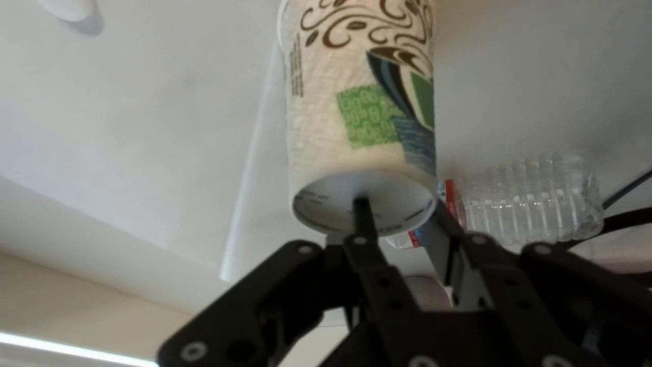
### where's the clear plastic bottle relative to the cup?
The bottle is lying next to the cup, on its right in the image.

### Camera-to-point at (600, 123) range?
~26.3 centimeters

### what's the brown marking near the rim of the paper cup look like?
swirly curls and leaf shapes

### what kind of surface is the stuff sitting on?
It's a plain, smooth white or light grey surface.

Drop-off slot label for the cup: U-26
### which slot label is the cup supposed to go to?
U-26

